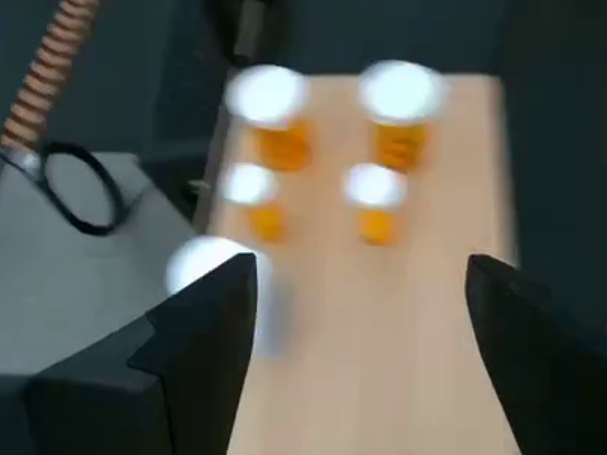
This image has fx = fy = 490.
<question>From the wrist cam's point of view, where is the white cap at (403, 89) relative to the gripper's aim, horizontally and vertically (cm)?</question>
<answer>right 4.3 centimeters, then up 1.6 centimeters</answer>
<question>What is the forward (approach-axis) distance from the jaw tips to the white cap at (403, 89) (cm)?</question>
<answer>20.6 centimeters</answer>
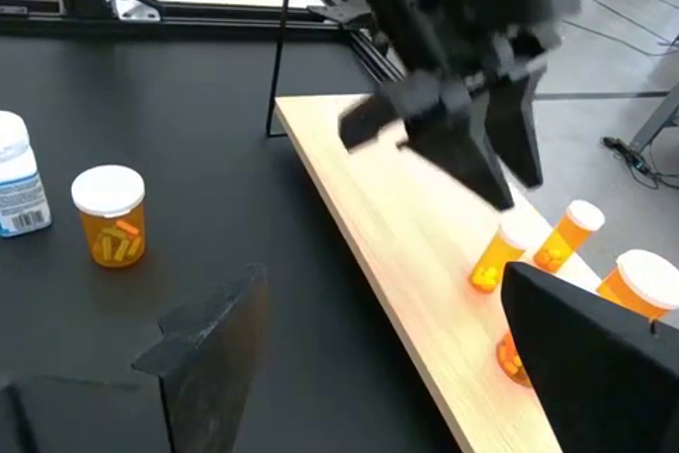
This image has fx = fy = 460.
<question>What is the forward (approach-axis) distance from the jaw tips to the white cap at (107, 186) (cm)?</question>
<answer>19.9 centimeters</answer>
